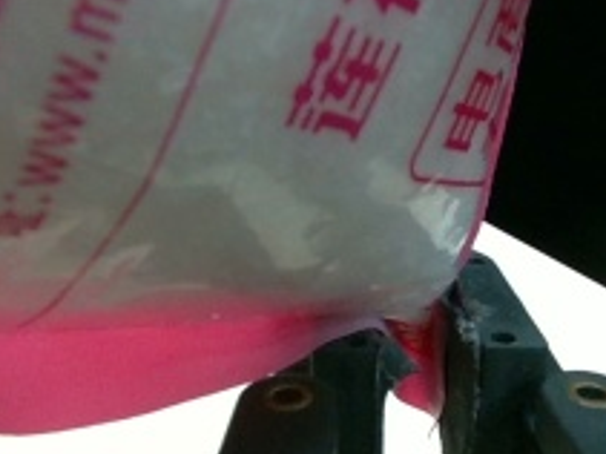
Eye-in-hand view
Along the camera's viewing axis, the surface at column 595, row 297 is 30.6 centimeters out.
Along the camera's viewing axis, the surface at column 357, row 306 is 7.8 centimeters out.
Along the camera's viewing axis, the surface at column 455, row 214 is 7.5 centimeters out.
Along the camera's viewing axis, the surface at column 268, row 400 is 7.1 centimeters out.
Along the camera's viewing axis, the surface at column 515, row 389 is 7.5 centimeters out.
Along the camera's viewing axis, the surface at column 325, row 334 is 8.0 centimeters out.
